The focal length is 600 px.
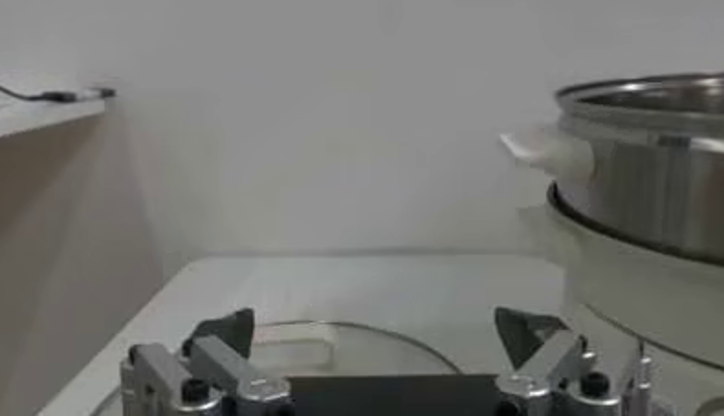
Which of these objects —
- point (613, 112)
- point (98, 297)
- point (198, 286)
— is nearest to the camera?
point (613, 112)

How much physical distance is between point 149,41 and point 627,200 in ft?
1.946

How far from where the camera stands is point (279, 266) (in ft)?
2.404

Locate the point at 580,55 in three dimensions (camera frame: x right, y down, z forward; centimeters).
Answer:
(25.0, -17.4, 68.8)

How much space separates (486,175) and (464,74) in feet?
0.405

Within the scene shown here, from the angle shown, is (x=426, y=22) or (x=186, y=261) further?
(x=186, y=261)

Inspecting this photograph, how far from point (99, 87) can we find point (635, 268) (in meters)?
0.648

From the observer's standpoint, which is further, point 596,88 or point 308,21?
point 308,21

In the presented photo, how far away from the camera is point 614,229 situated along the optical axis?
338mm

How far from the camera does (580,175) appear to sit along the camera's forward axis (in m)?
0.349

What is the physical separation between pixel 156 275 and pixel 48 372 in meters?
0.224

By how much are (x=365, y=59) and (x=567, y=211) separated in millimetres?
388

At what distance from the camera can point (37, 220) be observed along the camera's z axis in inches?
30.73

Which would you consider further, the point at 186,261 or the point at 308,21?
the point at 186,261

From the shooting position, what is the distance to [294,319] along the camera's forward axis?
0.598m

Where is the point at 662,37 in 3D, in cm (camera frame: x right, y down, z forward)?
(33.9, -19.2, 67.7)

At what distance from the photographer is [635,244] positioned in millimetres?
321

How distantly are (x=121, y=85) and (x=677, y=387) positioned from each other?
0.664 metres

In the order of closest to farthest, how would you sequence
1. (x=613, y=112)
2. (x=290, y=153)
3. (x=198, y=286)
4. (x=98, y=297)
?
(x=613, y=112) → (x=198, y=286) → (x=290, y=153) → (x=98, y=297)

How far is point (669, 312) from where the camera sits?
0.318 meters

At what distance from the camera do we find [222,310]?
62.3cm

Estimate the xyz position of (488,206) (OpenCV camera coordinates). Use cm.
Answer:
(15.3, -0.3, 73.9)

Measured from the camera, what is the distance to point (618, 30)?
678 millimetres
